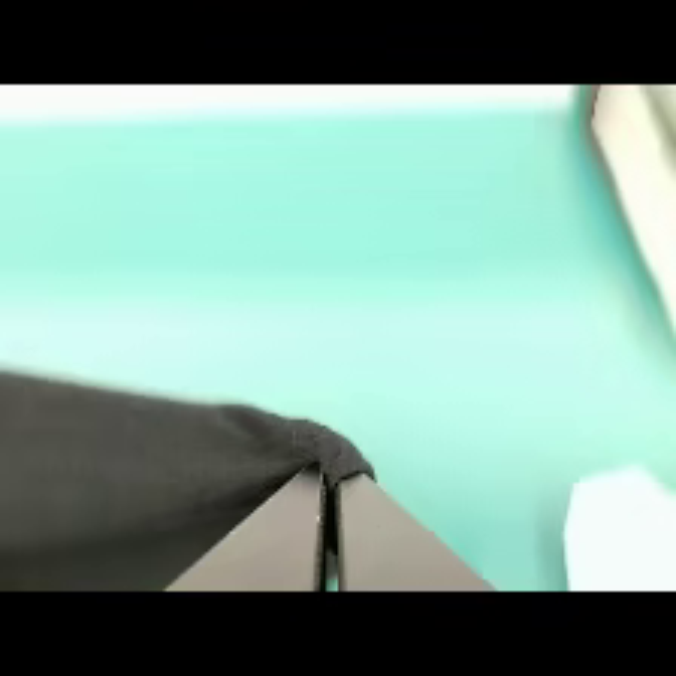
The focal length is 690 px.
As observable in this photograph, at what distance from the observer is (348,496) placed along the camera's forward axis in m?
0.143

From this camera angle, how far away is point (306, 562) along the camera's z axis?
0.369 ft

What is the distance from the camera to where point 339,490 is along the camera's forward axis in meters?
0.147

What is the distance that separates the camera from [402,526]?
4.98 inches

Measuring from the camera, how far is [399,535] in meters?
0.122

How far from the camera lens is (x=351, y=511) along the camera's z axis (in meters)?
0.136

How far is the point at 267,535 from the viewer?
0.398ft

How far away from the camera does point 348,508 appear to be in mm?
138
